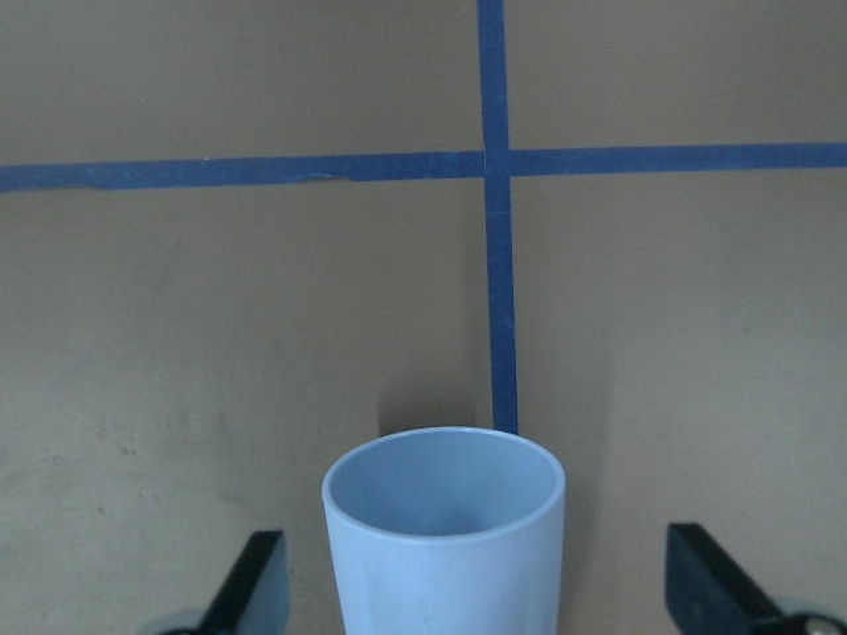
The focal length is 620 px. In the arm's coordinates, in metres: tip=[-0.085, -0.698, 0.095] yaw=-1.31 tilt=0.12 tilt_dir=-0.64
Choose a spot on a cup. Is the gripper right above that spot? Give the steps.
Cup: at (445, 516)
Going straight down, the gripper lands at: (469, 534)
Error right in the image ≈ 0.001 m
Error up in the image ≈ -0.019 m, ignoring height (the point only appears above the landing spot because of the viewpoint)
Image right, in the arm's axes = (cos(yaw), sin(yaw)) = (cos(-1.31), sin(-1.31)) = (0.258, -0.966)
Image up, in the arm's axes = (-sin(yaw), cos(yaw)) = (0.966, 0.258)
Move = error right × image right + error up × image up = 0.001 × (0.258, -0.966) + (-0.019) × (0.966, 0.258) = (-0.018, -0.006) m
New position = tip + move = (-0.085, -0.698) + (-0.018, -0.006) = (-0.103, -0.704) m
Length of the move = √((-0.018)² + (-0.006)²) = 0.019 m
Lined up (within 0.02 m)? 0.019 < 0.02, so yes
